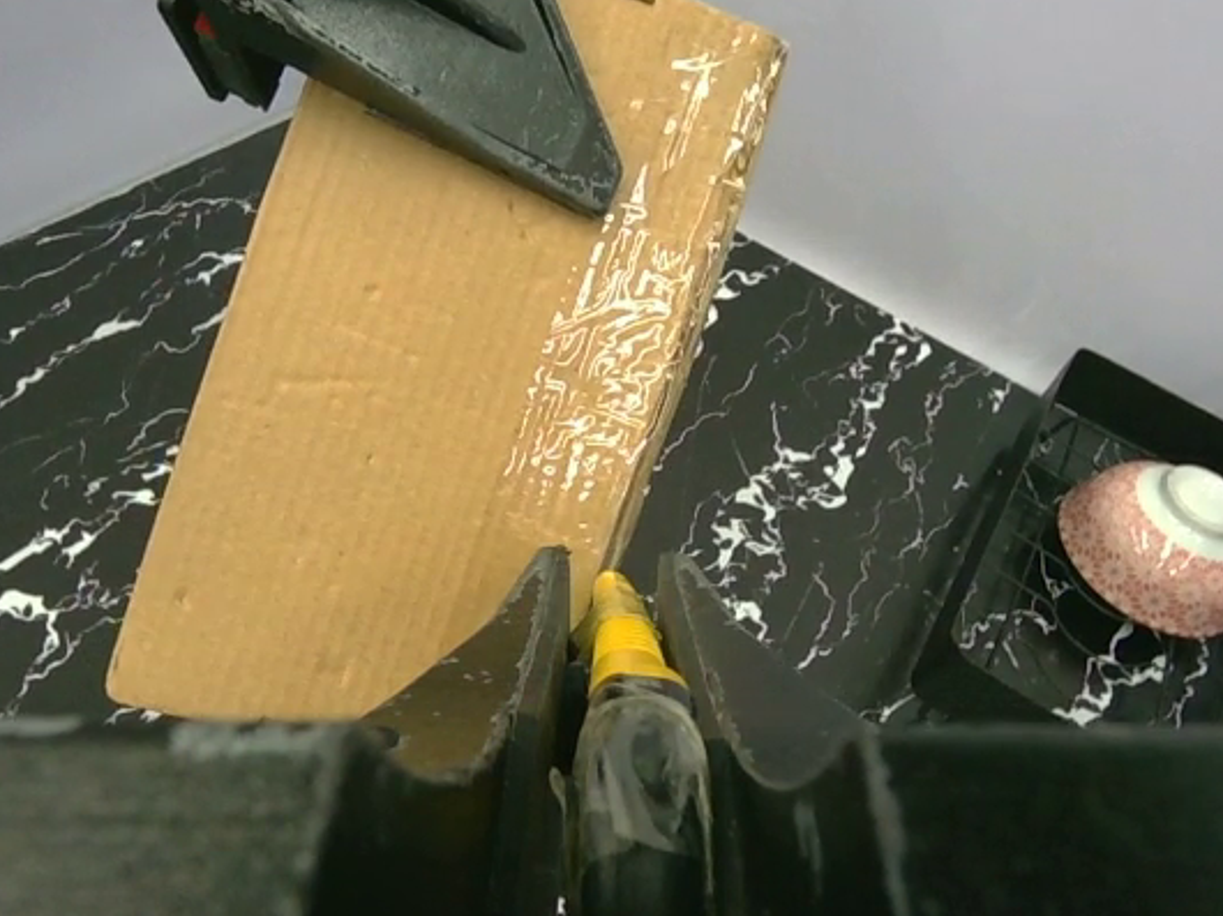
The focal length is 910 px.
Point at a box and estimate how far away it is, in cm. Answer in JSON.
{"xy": [448, 363], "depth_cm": 19.2}
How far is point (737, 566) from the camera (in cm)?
52.8
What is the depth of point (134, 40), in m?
0.661
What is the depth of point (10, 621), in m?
0.429
